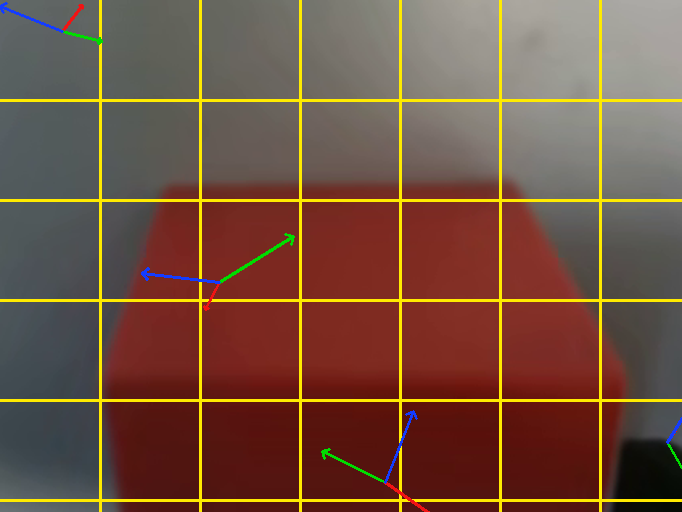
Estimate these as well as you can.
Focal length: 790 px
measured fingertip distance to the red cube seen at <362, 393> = 0.027 m.
